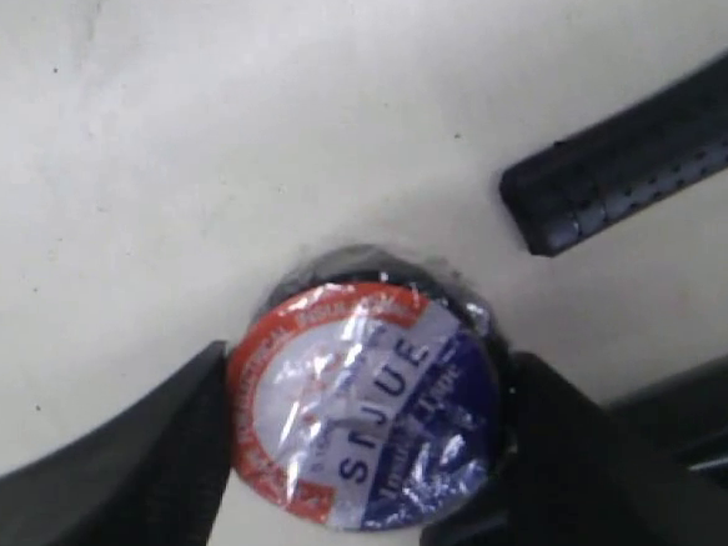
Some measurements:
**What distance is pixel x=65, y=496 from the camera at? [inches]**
2.8

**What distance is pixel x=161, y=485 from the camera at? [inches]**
3.3

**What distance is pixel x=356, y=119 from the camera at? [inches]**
5.7

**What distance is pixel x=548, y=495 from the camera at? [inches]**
3.9

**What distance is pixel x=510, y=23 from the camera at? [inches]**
5.4

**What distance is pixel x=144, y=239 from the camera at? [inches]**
6.2

